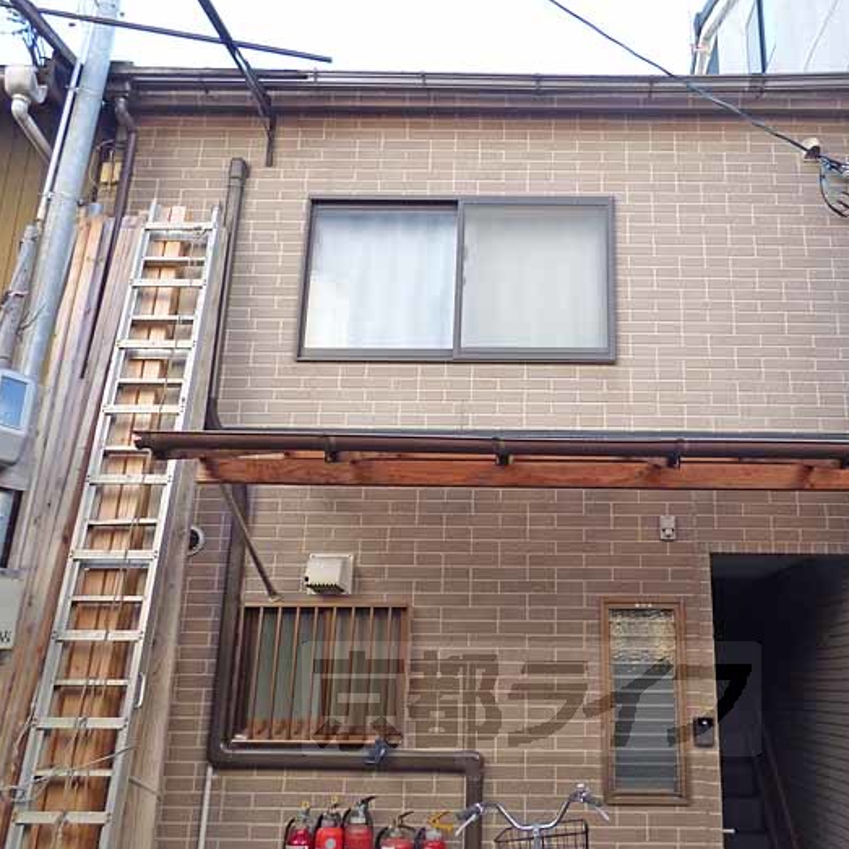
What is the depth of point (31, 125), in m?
3.92
